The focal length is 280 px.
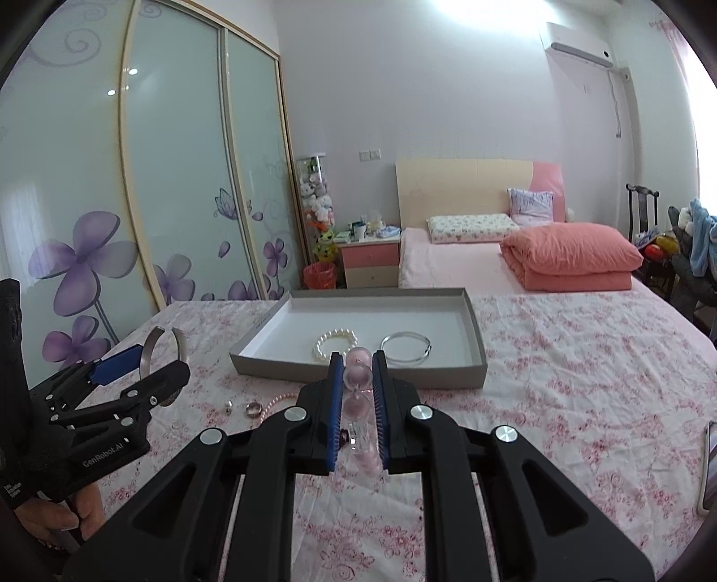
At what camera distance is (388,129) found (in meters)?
1.980

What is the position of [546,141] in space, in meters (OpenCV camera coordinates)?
(1.639, -1.300, 1.722)

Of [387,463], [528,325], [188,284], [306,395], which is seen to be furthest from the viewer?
[188,284]

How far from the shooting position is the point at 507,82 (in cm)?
158.3

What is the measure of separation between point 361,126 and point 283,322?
2.086 m

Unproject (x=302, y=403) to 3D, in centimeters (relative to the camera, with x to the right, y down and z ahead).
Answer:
(-1.8, 3.7, 8.4)

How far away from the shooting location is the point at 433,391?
0.950ft

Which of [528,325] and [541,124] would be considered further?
[541,124]

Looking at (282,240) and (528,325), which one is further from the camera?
(282,240)

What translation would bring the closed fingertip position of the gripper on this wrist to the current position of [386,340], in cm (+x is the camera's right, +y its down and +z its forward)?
(3.8, 3.5, 26.1)

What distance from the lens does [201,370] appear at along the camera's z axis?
369mm

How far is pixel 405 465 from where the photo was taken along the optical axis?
6.1 cm

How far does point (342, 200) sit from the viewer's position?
229.4cm

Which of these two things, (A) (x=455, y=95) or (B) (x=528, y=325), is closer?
(B) (x=528, y=325)

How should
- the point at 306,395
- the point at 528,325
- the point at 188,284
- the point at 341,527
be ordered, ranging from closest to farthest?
the point at 306,395 → the point at 341,527 → the point at 528,325 → the point at 188,284

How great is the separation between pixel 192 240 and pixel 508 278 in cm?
156.6

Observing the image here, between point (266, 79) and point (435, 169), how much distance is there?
159.1cm

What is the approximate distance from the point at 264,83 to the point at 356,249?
158.8 cm

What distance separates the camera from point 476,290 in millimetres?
1162

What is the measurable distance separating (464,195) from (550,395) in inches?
82.36

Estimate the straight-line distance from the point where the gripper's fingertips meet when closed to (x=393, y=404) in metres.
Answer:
0.052

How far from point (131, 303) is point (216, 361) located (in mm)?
737

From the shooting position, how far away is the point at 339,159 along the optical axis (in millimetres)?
2148

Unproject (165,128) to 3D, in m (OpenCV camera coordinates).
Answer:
(-0.904, -0.761, 0.886)

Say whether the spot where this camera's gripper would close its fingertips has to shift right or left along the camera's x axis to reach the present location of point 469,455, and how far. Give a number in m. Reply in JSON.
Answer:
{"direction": "right", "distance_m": 0.028}

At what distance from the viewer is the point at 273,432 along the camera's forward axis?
6.3cm

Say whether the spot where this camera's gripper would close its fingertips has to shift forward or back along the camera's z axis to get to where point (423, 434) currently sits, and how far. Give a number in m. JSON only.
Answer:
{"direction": "back", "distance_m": 0.063}
